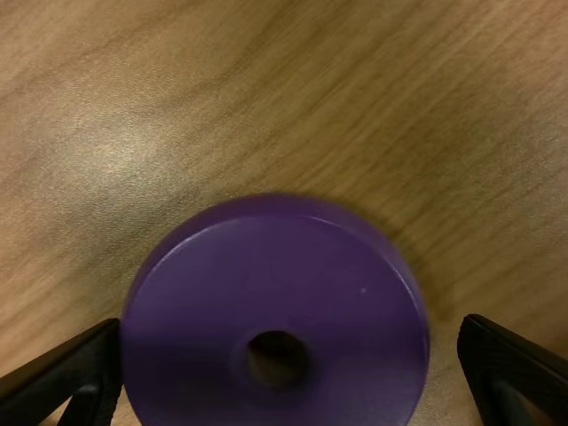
- what is distance between point column 286, row 315 and point column 319, row 201
[m]
- about 0.03 meters
- Are the camera and point column 170, row 274 less than 0.2 meters apart?
- yes
- Report the depth value at point column 382, row 264. [m]
- about 0.08 meters
- Point column 445, row 301 or point column 286, row 315: which one is nearer the camera?
- point column 286, row 315
- Estimate the distance from the camera to point column 73, row 92. [m]
- about 0.09 meters
